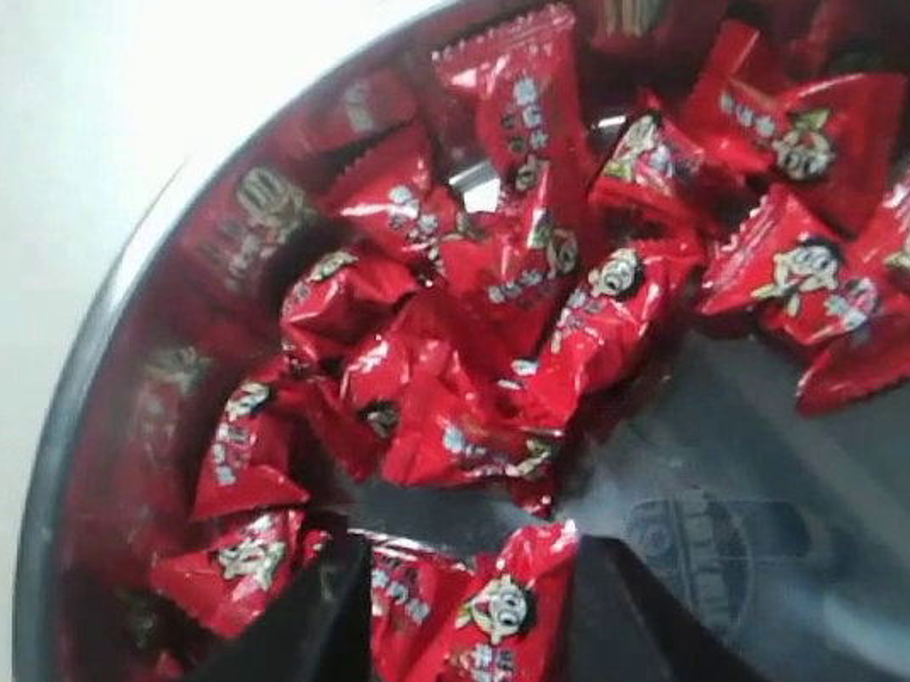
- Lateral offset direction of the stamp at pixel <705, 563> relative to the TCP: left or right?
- right
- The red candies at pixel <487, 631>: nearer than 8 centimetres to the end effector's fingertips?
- yes
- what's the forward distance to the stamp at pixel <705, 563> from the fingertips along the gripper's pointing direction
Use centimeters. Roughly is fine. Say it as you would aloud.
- three centimetres
